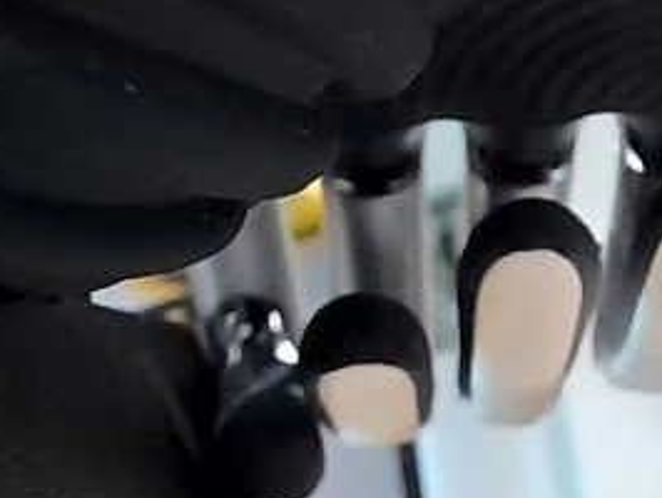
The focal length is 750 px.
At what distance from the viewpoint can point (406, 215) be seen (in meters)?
0.11

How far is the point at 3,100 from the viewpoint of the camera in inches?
2.29

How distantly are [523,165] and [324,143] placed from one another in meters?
0.04

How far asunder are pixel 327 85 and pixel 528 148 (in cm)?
4.4

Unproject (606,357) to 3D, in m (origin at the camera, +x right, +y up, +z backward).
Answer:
(0.043, -0.017, -0.115)

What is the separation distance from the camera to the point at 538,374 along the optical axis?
11.0 cm

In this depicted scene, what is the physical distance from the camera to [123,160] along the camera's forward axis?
6.4cm

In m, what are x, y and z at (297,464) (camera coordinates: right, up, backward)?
(-0.005, -0.030, -0.104)

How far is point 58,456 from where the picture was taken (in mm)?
73

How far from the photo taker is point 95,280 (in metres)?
0.07

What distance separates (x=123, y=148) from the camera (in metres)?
0.06

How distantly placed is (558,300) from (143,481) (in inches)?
2.32

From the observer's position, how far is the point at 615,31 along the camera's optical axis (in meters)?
0.08

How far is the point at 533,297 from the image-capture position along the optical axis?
10.2 cm

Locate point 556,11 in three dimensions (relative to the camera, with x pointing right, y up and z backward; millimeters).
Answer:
(22, 23, -77)
